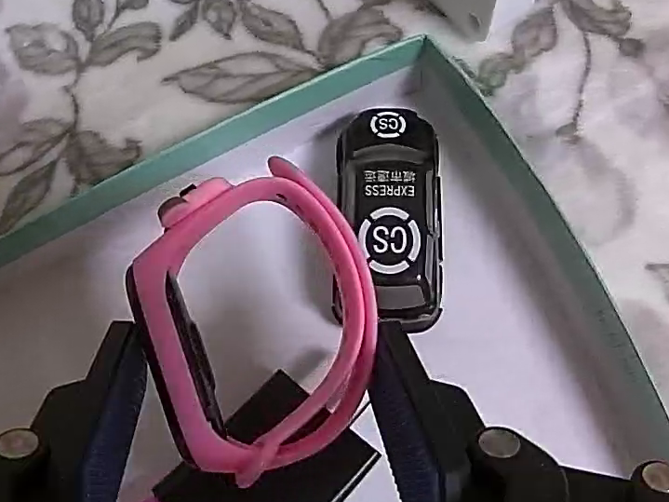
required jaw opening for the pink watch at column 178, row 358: 48 mm
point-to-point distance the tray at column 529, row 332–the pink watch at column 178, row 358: 115 mm
